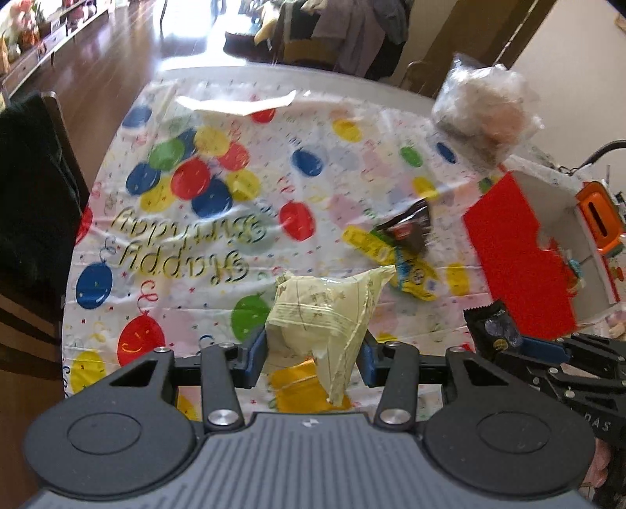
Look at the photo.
**Is the camera more than 3000 mm away from point (471, 40)? (Y/N)**
N.

**whether the balloon-print plastic tablecloth at pixel (219, 129) is farther from the viewer than the crinkled pale-yellow packet at pixel (321, 313)
(Y/N)**
Y.

**distance the crinkled pale-yellow packet at pixel (321, 313) and the balloon-print plastic tablecloth at pixel (219, 129)
In mm, please. Number only.**
302

**is point (390, 416) behind point (407, 325) depth-wise
(Y/N)**
N.

**Could you estimate how far point (377, 31) is from the camera? In mm, please. Number only.**
1373

